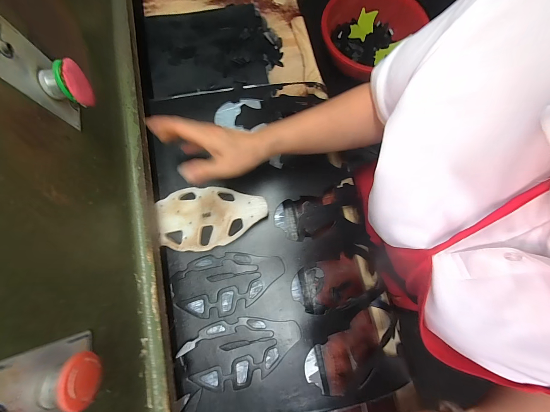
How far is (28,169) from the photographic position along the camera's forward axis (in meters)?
0.21

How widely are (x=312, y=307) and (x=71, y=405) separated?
329mm

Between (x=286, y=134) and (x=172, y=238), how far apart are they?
0.783 feet

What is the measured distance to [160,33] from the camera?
1.810 feet

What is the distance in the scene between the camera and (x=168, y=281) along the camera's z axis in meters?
0.40

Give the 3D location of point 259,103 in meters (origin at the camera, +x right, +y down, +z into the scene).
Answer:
(-0.030, -0.191, 0.469)

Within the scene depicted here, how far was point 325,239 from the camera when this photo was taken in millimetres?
423

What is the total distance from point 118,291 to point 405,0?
1288 millimetres

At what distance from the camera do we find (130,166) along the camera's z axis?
374 millimetres

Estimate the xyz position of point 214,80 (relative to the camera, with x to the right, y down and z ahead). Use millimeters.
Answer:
(-128, -265, 532)

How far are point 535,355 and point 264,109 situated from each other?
46.3 centimetres

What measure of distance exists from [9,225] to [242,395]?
13.71 inches

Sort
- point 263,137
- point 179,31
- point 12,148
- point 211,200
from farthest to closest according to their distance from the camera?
point 179,31
point 211,200
point 263,137
point 12,148

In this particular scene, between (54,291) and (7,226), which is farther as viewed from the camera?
(54,291)

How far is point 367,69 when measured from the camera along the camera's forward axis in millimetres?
887

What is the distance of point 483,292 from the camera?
0.22m

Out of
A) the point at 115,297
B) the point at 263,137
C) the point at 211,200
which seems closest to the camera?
the point at 115,297

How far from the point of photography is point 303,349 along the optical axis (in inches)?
14.86

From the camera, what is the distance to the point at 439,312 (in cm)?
25.1

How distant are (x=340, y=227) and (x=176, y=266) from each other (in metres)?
0.28

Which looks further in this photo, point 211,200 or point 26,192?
point 211,200

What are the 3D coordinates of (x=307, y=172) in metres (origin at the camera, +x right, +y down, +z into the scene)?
(0.058, -0.060, 0.460)

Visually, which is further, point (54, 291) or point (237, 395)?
point (237, 395)
